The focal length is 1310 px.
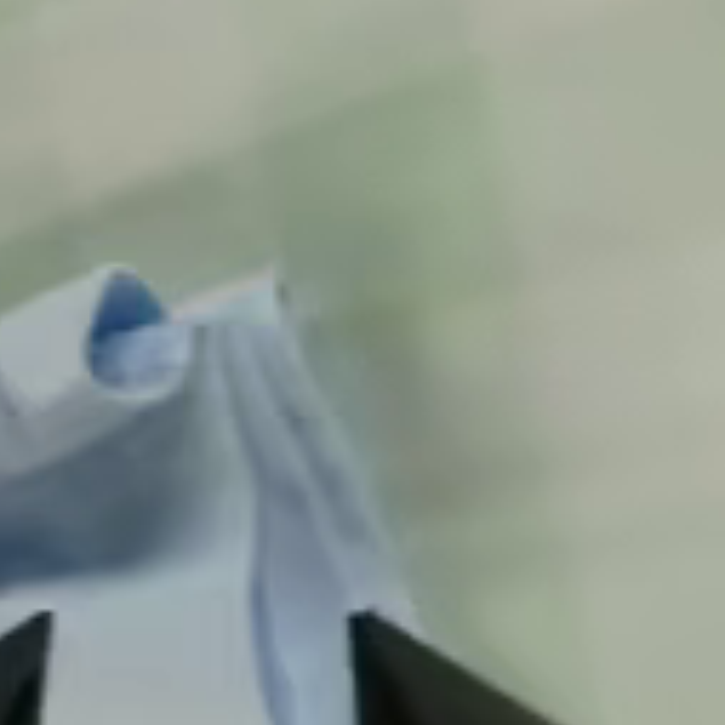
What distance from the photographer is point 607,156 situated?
209 mm

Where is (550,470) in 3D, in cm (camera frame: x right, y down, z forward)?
(2.9, 1.7, 21.2)

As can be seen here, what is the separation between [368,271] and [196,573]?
6.5 cm

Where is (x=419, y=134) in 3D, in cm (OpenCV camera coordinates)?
(0.9, -3.7, 21.9)

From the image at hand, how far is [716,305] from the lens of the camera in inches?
8.05

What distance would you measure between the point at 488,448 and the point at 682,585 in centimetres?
3.6

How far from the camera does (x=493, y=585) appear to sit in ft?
0.70

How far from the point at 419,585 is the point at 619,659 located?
3.3 cm

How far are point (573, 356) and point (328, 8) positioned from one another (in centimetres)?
7.2

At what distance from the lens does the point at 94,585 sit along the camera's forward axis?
246mm

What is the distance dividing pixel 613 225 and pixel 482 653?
0.07 m

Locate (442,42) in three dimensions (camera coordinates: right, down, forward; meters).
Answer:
(0.013, -0.052, 0.219)

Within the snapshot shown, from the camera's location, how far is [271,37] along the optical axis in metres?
0.23

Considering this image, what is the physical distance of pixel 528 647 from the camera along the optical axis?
0.21 metres

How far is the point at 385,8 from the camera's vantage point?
0.22 metres

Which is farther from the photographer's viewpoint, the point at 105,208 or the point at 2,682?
the point at 105,208

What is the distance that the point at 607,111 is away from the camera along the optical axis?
0.690ft

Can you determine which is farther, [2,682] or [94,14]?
[94,14]

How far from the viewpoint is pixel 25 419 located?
0.785 ft

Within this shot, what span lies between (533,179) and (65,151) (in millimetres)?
87

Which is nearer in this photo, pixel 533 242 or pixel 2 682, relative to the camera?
pixel 2 682
